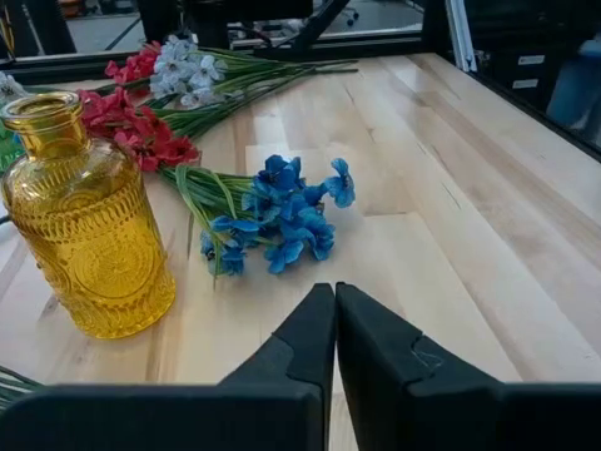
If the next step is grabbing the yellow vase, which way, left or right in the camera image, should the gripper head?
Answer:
Left.
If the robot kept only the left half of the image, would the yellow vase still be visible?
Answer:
Yes.
